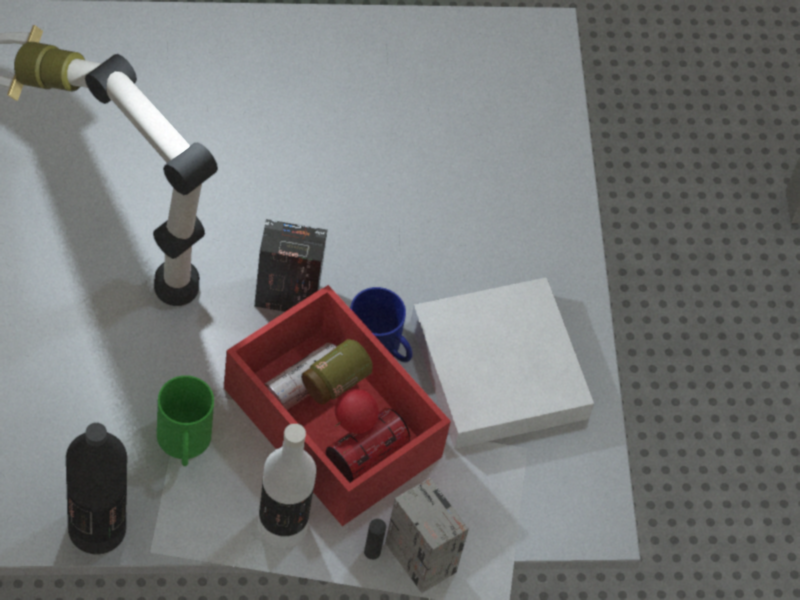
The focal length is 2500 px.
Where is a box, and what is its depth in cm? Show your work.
Position in the image: (501, 362)
Endpoints: (486, 290), (518, 434)
Span in pixels = sqrt((518 - 486)**2 + (434 - 290)**2) = 148 px
Actual span ~ 24.5 cm
Depth = focal length * actual span / span in pixels = 2500 * 24.5 / 148 = 413.9 cm
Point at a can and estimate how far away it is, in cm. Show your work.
Position in the image: (369, 445)
Endpoints: (336, 466), (403, 420)
Span in pixels = sqrt((403 - 336)**2 + (466 - 420)**2) = 81 px
Actual span ~ 12.8 cm
Depth = focal length * actual span / span in pixels = 2500 * 12.8 / 81 = 395.1 cm
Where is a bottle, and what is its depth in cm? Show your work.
Position in the image: (287, 491)
Endpoints: (262, 482), (313, 488)
Span in pixels = sqrt((313 - 262)**2 + (488 - 482)**2) = 51 px
Actual span ~ 7.4 cm
Depth = focal length * actual span / span in pixels = 2500 * 7.4 / 51 = 362.7 cm
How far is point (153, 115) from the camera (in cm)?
377.0
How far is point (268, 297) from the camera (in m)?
3.97
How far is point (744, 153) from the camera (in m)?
5.35
